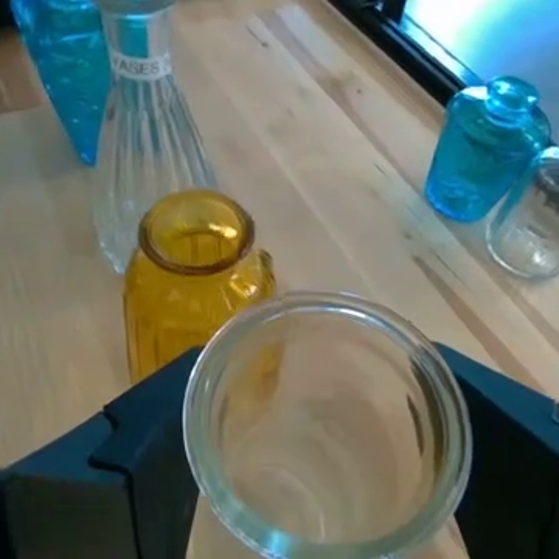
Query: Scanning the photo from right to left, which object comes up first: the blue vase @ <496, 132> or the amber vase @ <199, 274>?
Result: the blue vase
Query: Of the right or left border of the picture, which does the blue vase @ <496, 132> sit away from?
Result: left
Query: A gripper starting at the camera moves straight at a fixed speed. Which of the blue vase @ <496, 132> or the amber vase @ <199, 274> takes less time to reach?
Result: the amber vase
